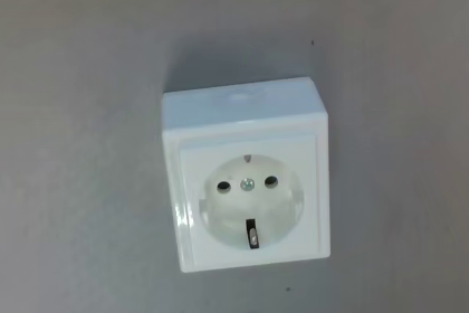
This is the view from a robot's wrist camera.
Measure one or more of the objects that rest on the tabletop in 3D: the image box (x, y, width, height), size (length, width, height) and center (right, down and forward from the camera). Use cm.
1. white power socket: [162, 77, 169, 195], [6.0, 6.0, 5.1], [0.4, 0.5, 27.8] cm

